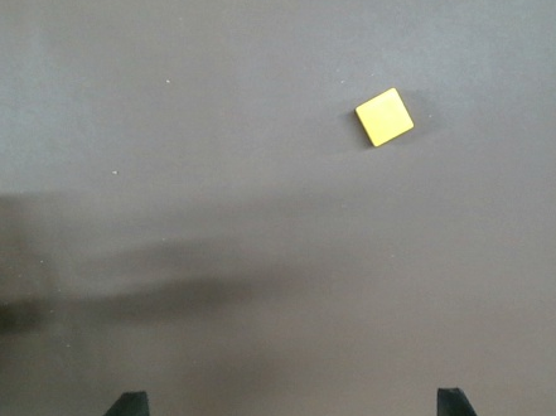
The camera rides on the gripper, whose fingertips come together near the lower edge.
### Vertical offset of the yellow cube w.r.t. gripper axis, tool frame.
5.1 inches up

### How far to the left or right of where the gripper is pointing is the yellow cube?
3.3 inches to the right

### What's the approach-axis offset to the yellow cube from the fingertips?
16.2 inches

